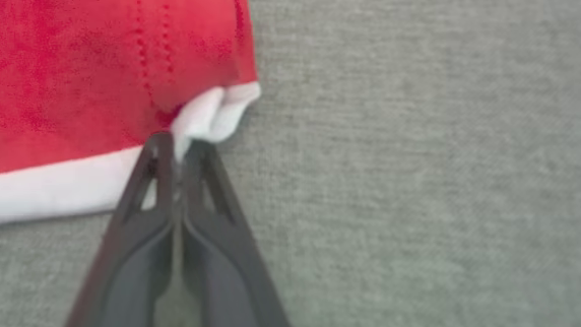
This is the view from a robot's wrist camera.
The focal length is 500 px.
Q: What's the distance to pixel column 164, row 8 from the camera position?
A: 91 mm
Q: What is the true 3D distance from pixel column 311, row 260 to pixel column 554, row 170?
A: 52 mm
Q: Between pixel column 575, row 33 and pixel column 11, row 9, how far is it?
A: 126 mm
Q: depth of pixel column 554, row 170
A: 110 mm
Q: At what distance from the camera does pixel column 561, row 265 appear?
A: 103 mm
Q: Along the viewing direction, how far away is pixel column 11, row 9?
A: 93 mm
